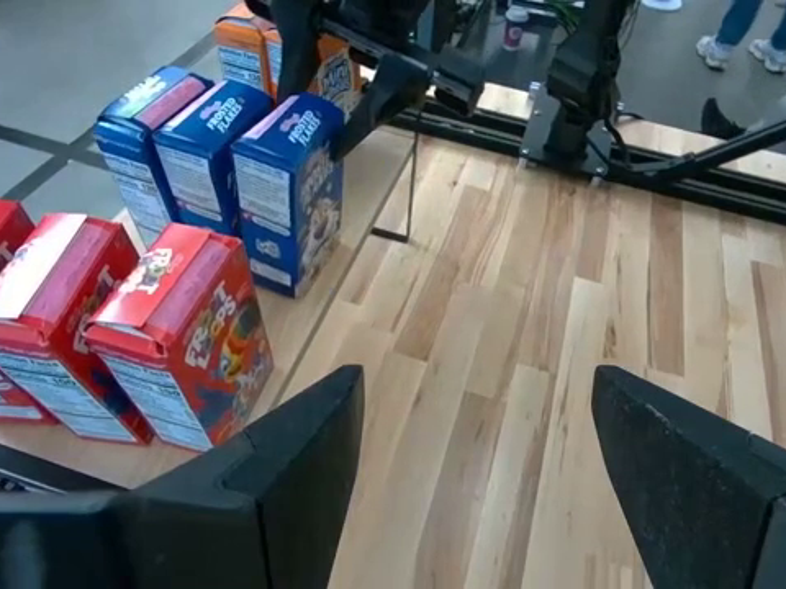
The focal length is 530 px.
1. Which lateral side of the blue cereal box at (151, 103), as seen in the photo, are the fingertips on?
right
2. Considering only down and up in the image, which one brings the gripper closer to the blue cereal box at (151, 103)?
up
